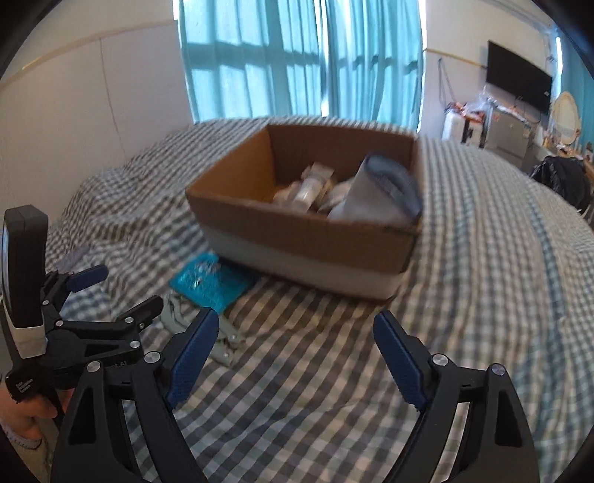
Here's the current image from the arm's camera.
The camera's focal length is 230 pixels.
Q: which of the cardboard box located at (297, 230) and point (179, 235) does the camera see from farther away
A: point (179, 235)
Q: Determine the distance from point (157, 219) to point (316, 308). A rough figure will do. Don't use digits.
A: thirty centimetres
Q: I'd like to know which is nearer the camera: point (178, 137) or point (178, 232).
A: point (178, 232)
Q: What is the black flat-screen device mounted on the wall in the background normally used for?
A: Watching programmes or videos
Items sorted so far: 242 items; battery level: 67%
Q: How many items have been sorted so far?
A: 242 items
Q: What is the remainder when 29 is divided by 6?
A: The remainder when 29 is divided by 6 is 5.
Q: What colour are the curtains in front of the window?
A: The curtains are turquoise blue.
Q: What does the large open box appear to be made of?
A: Cardboard
